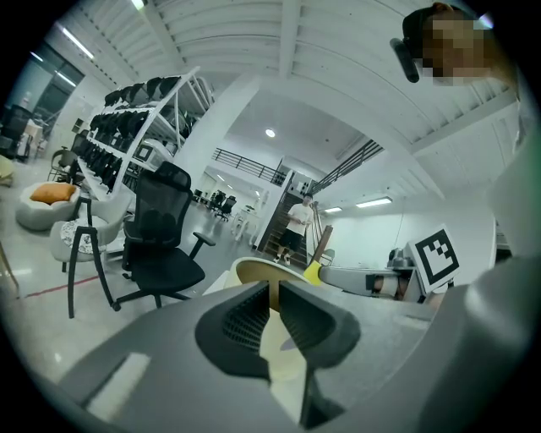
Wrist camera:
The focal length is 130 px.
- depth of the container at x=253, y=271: 25 centimeters
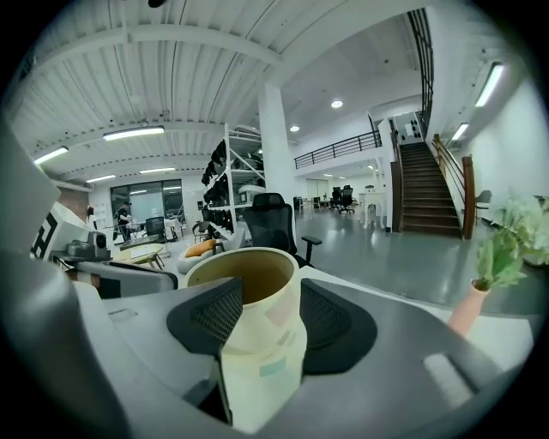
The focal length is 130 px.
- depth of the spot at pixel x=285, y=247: 131 centimeters
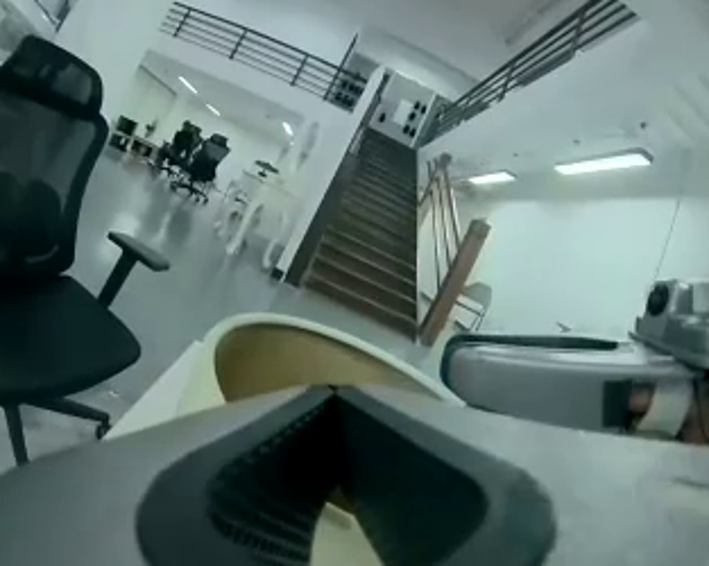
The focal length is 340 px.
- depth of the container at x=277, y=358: 23 centimeters
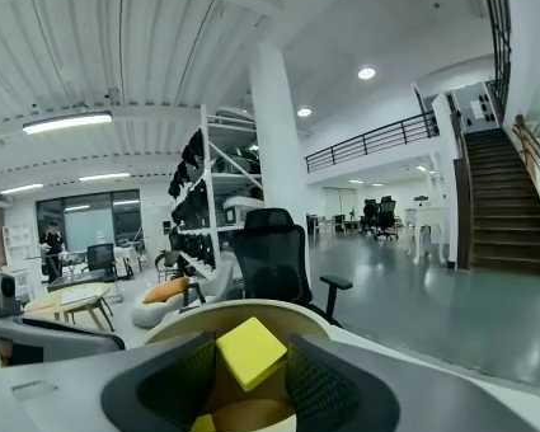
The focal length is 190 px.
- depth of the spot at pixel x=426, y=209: 210 centimeters
